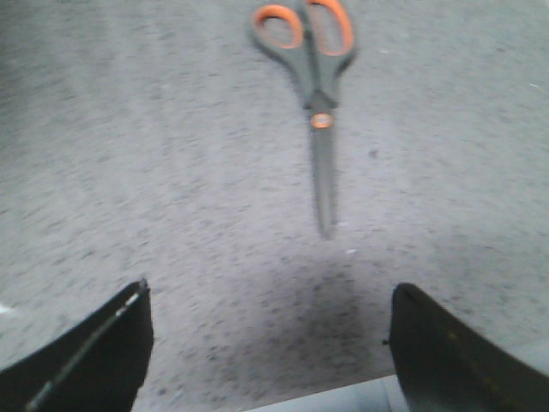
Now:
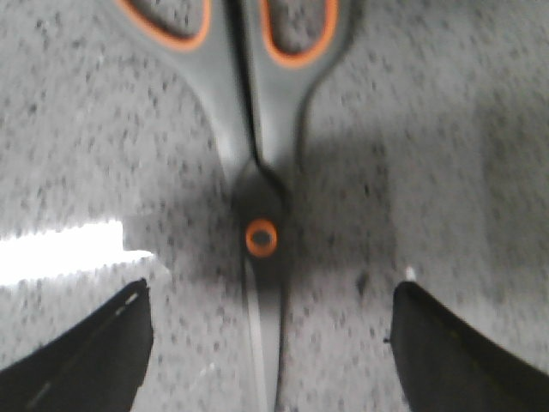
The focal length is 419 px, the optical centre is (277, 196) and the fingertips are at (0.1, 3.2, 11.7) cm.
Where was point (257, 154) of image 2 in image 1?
[319, 88]
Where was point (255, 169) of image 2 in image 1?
[319, 93]
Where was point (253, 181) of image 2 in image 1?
[318, 98]
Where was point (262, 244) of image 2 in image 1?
[322, 122]
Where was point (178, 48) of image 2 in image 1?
[284, 47]
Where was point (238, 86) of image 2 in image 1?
[310, 64]
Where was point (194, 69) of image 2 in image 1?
[291, 55]
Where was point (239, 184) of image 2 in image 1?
[312, 99]
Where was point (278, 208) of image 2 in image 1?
[329, 109]
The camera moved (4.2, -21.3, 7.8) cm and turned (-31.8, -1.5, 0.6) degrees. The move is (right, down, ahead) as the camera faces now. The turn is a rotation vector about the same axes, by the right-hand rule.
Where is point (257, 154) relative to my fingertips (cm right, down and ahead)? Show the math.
Same point in image 1: (319, 88)
Lens distortion: small
Without the rotation = (319, 88) rotated by (31.8, 1.5, -0.6) degrees = (346, -244)
Disparity in y = -244 - 154 = -398 px
Pixels from centre = -244 - 196 = -440 px
Depth = (focal length × move down - pixels from centre × move ahead) / disparity = (419 × (-21.3) - (-440) × 7.8) / (-398) = (-8924.7 - (-3432)) / (-398) = -5492.7 / (-398) = 13.8 cm
Right of the camera = (x - centre x) × depth / focal length = (257 - 277) × 13.8 / 419 = -0.7 cm
Down from the camera = (y - centre y) × depth / focal length = (154 - 196) × 13.8 / 419 = -1.4 cm
From the fingertips = (right, down, depth) - fingertips = (-0.7, -1.4, 13.8) - (0.1, 3.2, 11.7) = (-0.8, -4.6, 2.1) cm
Between the fingers? no
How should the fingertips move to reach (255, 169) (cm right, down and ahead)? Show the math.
Same point in image 1: (319, 93)
Lens distortion: small
Without the rotation = (319, 93) rotated by (31.8, 1.5, -0.6) degrees = (346, -234)
Disparity in y = -234 - 169 = -403 px
Pixels from centre = -234 - 196 = -430 px
Depth = (focal length × move down - pixels from centre × move ahead) / disparity = (419 × (-21.3) - (-430) × 7.8) / (-403) = (-8924.7 - (-3354)) / (-403) = -5570.7 / (-403) = 13.8 cm
Right of the camera = (x - centre x) × depth / focal length = (255 - 277) × 13.8 / 419 = -0.7 cm
Down from the camera = (y - centre y) × depth / focal length = (169 - 196) × 13.8 / 419 = -0.9 cm
From the fingertips = (right, down, depth) - fingertips = (-0.7, -0.9, 13.8) - (0.1, 3.2, 11.7) = (-0.8, -4.1, 2.1) cm
Between the fingers? no
